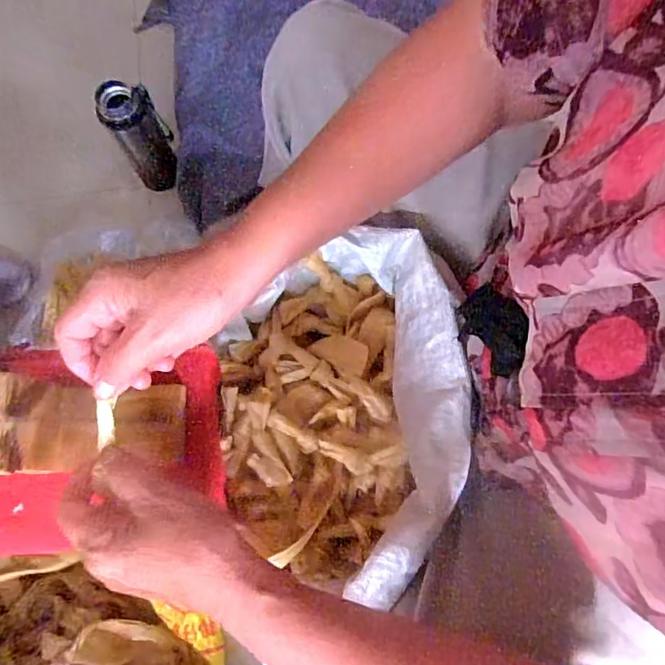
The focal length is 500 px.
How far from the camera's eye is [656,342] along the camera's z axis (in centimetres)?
20.7

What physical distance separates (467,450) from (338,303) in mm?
187

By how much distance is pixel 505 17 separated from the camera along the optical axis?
0.26 m

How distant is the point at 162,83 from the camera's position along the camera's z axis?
1.11 metres

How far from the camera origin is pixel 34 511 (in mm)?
360

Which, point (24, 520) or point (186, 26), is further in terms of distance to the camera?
point (186, 26)

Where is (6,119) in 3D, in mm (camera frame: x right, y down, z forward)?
(-597, -389, 915)

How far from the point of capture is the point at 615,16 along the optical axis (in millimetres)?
218

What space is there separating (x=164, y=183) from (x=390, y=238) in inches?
23.49

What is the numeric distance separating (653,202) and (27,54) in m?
1.18

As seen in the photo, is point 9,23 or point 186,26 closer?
point 186,26

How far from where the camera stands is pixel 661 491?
20.3 cm

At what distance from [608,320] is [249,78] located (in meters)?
0.70

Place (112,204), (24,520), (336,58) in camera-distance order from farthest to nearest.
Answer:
(112,204)
(336,58)
(24,520)

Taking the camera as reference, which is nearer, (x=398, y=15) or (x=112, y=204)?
(x=398, y=15)

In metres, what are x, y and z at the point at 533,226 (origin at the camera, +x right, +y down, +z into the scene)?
(0.104, -0.055, 0.259)

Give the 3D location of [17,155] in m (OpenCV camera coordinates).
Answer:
(-0.571, -0.321, 0.905)

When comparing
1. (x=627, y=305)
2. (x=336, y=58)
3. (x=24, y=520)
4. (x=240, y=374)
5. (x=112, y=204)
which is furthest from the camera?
(x=112, y=204)

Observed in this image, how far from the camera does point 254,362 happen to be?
50.4cm

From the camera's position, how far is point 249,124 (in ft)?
2.51

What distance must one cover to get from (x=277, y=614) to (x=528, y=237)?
23.7cm

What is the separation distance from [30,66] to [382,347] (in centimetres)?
99.5

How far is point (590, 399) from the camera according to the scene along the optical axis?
23.1 centimetres
